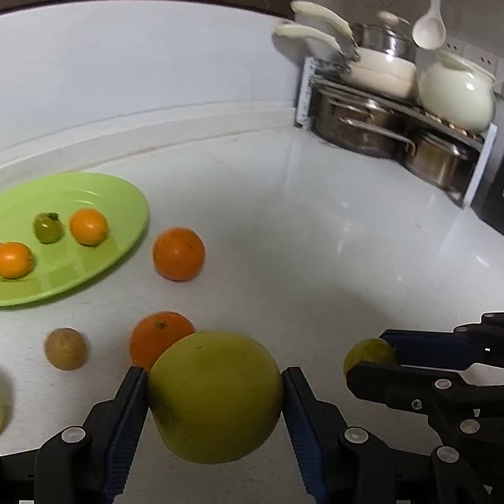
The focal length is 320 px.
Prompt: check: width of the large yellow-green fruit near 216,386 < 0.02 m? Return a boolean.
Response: false

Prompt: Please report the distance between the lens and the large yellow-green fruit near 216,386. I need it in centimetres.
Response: 9.6

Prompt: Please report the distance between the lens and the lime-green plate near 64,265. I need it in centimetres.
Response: 25.4

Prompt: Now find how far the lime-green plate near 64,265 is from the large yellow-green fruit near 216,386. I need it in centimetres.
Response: 21.0

